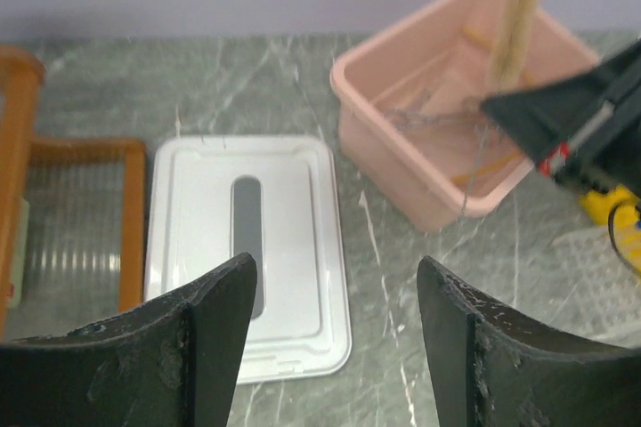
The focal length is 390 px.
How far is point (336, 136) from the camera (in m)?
0.526
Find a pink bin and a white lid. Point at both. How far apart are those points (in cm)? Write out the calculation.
Pink bin: pixel (419, 64), depth ≈ 52.7 cm
White lid: pixel (206, 168), depth ≈ 46.3 cm
Difference across the image ≈ 30.8 cm
Depth difference = 52.7 - 46.3 = 6.4 cm
Straight-line distance = √(difference across the image² + depth difference²) = √(30.8² + 6.4²) = 31.5 cm
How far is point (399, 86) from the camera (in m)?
0.524
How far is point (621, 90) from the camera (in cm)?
20.6
